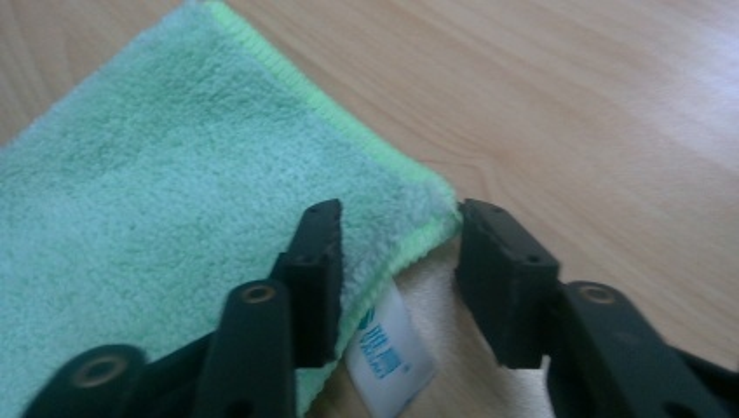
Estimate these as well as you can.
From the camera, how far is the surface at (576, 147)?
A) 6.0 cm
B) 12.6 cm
B) 12.6 cm
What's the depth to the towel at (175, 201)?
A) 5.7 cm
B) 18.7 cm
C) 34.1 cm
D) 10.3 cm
D) 10.3 cm
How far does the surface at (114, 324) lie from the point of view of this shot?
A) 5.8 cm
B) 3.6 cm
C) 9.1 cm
C) 9.1 cm
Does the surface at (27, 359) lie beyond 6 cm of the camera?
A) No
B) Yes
B) Yes
